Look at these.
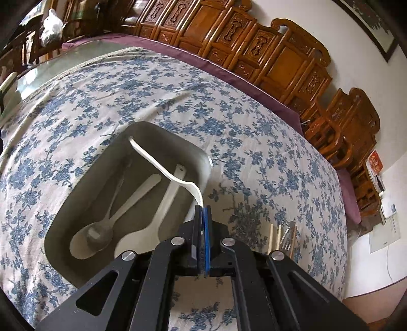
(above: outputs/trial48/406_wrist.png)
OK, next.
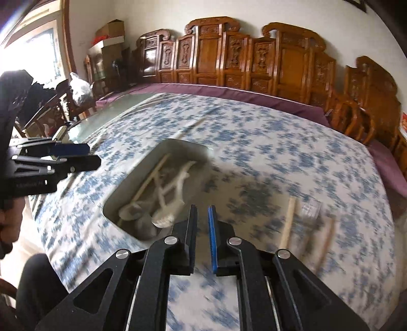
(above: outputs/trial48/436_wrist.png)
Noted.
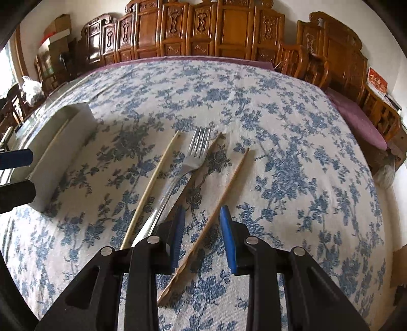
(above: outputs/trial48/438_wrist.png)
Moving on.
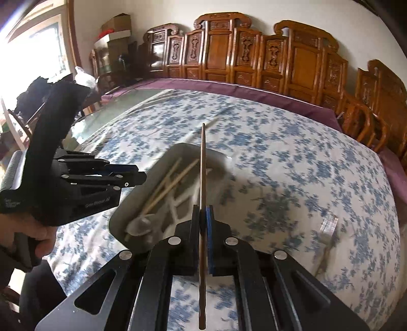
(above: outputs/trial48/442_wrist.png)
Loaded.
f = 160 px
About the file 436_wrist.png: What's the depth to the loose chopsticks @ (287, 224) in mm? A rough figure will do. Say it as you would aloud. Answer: Two hundred thirty millimetres.
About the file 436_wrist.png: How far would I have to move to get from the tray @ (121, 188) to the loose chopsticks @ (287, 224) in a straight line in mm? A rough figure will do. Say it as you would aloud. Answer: Two hundred ninety-two millimetres.
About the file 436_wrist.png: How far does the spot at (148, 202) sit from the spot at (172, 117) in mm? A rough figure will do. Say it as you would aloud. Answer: Three hundred fifty-one millimetres.
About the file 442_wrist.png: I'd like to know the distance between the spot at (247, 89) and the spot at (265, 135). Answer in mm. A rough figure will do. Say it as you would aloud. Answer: Seven hundred ninety-three millimetres.
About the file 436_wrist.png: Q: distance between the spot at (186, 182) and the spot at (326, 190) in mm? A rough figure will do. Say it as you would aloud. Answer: Three hundred nine millimetres.
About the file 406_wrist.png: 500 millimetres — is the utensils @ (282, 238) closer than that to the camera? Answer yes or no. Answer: Yes.
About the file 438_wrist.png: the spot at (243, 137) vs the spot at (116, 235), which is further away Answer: The spot at (243, 137).
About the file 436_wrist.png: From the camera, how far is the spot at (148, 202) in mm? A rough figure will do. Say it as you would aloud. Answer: Two hundred sixty-seven millimetres.
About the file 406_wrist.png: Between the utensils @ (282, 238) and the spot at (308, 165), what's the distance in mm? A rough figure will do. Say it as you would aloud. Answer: Two hundred ninety-two millimetres.
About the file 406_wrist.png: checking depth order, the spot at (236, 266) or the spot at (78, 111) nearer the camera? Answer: The spot at (236, 266).
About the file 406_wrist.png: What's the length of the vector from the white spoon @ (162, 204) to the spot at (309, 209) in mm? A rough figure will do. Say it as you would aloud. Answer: Three hundred thirty-five millimetres.
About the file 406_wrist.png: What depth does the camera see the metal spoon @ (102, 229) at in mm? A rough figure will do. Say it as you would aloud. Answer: One hundred forty-two millimetres.
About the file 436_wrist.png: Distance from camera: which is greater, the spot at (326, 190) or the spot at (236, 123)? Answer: The spot at (236, 123).
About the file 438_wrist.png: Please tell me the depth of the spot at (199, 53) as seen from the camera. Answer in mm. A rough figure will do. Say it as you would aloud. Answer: Nine hundred twenty-five millimetres.
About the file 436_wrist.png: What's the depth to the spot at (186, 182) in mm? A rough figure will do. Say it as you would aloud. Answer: Two hundred ninety-three millimetres.
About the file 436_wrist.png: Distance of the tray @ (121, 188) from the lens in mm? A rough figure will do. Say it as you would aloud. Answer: Two hundred forty-four millimetres.
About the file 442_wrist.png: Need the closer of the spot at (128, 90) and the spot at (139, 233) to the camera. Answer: The spot at (139, 233).
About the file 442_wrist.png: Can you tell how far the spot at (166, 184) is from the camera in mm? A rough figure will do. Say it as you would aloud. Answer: Two hundred eighty-two millimetres.
